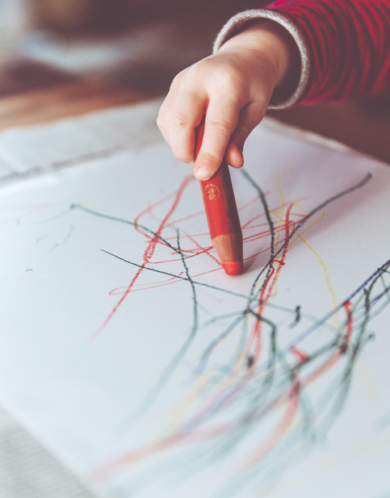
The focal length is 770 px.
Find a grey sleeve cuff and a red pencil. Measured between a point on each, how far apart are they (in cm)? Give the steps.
Grey sleeve cuff: pixel (292, 31), depth ≈ 42.9 cm
Red pencil: pixel (221, 215), depth ≈ 36.2 cm
Difference across the image ≈ 11.3 cm
Depth difference = 42.9 - 36.2 = 6.7 cm
Distance = sqrt(difference across the image^2 + depth difference^2) = sqrt(11.3^2 + 6.7^2) = 13.1 cm
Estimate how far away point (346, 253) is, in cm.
37.2
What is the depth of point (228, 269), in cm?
36.1
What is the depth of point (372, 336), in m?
0.322
